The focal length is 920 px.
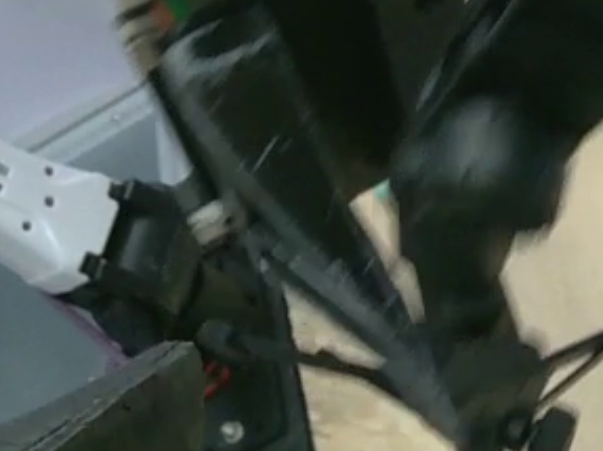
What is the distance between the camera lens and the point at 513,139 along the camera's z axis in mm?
137

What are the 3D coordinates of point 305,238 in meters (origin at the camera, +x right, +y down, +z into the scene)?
(0.002, 0.003, 0.206)

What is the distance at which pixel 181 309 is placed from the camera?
0.595 meters

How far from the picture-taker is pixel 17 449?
101mm

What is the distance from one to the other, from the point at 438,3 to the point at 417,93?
2.1 centimetres

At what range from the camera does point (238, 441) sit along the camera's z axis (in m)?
0.616

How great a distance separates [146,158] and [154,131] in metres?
0.027

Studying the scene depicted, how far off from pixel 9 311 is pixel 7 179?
0.320 meters

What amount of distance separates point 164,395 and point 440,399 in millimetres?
100

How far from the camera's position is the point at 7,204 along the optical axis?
52.0 cm

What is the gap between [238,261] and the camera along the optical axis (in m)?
0.673

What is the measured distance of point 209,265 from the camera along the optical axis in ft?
2.063

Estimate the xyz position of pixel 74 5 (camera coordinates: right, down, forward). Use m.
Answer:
(-0.189, -0.190, 0.826)

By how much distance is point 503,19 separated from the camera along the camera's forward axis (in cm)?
12.3

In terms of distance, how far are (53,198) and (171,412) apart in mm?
416

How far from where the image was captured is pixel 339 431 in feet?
1.928

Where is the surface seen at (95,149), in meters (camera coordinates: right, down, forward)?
(-0.182, -0.070, 0.883)

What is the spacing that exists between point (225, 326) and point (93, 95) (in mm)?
368
